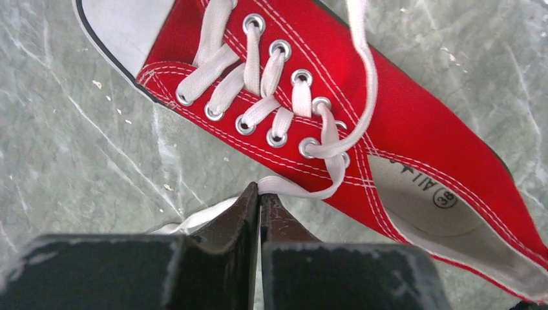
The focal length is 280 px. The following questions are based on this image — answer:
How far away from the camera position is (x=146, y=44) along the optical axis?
0.127 meters

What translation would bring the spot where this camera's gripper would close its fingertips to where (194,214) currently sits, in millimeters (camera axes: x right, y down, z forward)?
(-51, 24, 52)

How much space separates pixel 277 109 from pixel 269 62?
0.021 m

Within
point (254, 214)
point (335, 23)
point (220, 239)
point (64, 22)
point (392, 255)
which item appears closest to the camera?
point (392, 255)

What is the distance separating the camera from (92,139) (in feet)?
0.637

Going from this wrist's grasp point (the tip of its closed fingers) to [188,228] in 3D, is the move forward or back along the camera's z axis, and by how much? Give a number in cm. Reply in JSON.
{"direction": "forward", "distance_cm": 5.5}

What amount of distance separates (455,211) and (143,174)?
0.200 metres

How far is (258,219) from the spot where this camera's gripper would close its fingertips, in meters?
0.041

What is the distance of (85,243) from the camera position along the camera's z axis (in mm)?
34

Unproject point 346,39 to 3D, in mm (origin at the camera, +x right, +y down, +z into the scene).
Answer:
(32, -52, 124)

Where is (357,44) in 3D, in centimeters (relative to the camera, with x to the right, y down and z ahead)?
(3.8, -5.0, 12.4)

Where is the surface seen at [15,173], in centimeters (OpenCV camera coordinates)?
(-19.5, 1.3, 20.9)

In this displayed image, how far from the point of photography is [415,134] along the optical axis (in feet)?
0.413

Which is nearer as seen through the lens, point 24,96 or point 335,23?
point 335,23

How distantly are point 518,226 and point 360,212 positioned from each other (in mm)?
66

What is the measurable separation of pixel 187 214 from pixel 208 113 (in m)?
0.099

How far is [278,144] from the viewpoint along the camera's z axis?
0.127 metres

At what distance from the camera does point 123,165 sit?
19.7cm

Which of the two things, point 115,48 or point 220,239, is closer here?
point 220,239

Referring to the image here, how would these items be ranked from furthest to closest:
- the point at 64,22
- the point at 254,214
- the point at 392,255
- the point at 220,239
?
the point at 64,22
the point at 254,214
the point at 220,239
the point at 392,255

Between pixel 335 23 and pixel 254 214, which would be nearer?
pixel 254 214

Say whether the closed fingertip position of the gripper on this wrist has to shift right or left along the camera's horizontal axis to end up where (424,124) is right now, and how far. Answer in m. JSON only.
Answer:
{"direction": "right", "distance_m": 0.074}

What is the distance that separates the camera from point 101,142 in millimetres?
194

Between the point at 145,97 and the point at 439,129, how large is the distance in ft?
0.558

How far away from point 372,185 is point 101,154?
18.2 cm

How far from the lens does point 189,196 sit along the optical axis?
19.8cm

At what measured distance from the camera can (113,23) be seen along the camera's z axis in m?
0.125
